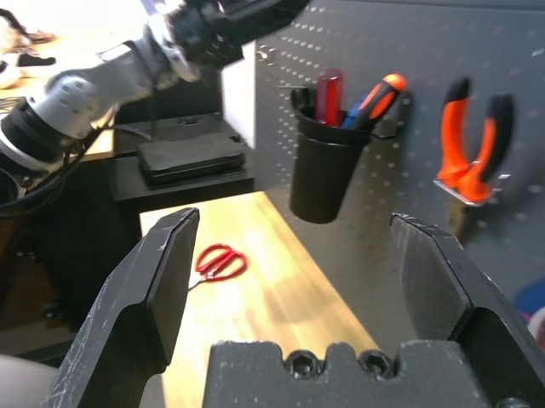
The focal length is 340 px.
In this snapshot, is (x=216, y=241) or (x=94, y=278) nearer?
(x=216, y=241)

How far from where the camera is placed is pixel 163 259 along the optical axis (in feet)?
0.30

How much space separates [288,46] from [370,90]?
238 millimetres

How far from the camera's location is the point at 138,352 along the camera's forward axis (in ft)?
0.27

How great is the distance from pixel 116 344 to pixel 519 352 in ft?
0.27

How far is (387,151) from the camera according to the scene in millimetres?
389

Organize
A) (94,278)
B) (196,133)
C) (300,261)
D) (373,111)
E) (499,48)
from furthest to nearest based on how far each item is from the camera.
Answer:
1. (196,133)
2. (94,278)
3. (300,261)
4. (373,111)
5. (499,48)

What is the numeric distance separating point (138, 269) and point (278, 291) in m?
0.50

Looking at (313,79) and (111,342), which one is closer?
(111,342)

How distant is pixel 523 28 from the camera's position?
23.4cm

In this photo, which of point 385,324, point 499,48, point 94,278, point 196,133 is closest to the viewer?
point 499,48

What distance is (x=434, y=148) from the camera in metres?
0.32

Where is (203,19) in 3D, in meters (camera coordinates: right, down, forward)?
(-0.049, -0.145, 0.264)

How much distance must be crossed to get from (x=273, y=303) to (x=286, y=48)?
17.05 inches

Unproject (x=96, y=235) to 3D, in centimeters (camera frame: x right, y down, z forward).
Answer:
(-48.5, 9.1, 96.3)

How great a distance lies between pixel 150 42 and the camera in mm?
282

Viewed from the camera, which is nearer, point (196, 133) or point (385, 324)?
point (385, 324)

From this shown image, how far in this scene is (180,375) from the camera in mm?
433

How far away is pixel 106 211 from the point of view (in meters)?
0.82

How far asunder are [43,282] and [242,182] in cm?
96.4

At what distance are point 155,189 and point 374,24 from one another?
0.83 m

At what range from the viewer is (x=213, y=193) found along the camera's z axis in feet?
3.65

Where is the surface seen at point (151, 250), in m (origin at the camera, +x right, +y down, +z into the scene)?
(-0.032, 0.013, 0.093)
